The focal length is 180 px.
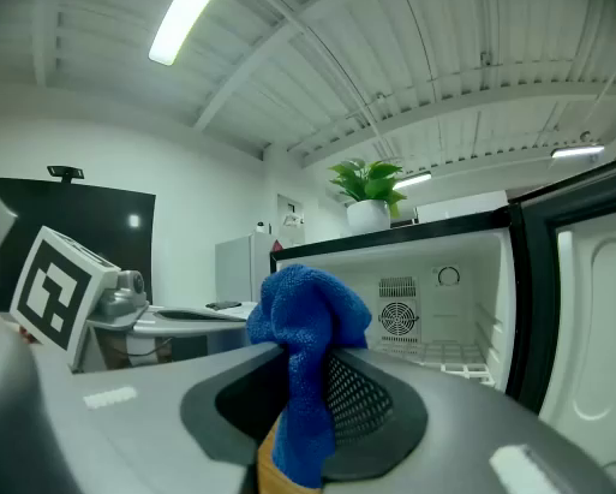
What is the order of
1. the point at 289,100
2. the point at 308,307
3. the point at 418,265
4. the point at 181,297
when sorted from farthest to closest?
1. the point at 289,100
2. the point at 181,297
3. the point at 418,265
4. the point at 308,307

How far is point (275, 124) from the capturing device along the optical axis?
6.585 feet

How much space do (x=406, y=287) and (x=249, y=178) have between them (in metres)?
2.247

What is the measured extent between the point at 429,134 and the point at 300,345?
10.124 ft

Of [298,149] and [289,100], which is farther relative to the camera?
[298,149]

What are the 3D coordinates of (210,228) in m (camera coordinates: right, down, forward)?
(-0.981, -0.186, 1.709)

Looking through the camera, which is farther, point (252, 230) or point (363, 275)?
point (252, 230)

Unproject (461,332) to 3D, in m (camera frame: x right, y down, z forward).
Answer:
(0.334, 0.183, 0.299)

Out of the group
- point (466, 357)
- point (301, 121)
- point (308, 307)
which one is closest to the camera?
point (308, 307)

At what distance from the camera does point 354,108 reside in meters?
1.783

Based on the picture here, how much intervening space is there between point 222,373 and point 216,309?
0.921m

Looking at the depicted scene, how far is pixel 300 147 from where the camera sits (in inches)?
98.35

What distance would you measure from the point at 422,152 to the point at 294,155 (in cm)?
206.4

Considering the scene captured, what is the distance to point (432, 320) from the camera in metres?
0.345

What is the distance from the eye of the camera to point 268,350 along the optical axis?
81mm

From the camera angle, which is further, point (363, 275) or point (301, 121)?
point (301, 121)

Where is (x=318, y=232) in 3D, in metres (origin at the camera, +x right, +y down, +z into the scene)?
(0.175, -0.234, 2.924)

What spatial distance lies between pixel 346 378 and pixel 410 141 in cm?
309.9

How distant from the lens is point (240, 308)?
0.845 m

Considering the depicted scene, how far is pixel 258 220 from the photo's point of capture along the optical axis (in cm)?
219.1

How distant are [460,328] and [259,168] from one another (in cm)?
258.0

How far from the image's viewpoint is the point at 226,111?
167.8 cm

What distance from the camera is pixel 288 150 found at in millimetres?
2538
